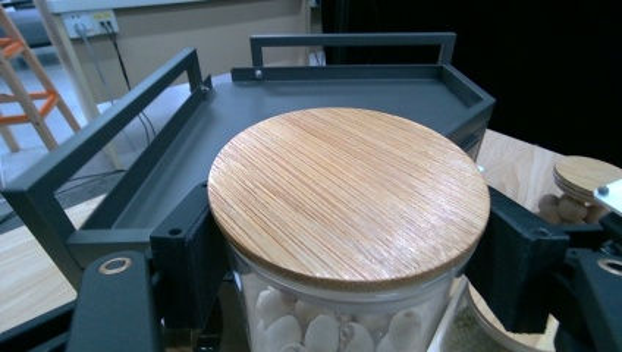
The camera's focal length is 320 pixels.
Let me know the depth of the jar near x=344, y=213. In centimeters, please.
The jar near x=344, y=213 sits about 6.4 cm away.

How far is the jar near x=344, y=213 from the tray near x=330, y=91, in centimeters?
roughly 31.4 cm

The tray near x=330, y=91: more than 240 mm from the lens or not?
yes

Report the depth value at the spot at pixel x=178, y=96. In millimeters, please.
It's about 2071 mm away.

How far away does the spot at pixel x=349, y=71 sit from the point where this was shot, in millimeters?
Roughly 388 mm from the viewpoint.

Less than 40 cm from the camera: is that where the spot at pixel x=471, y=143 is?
yes

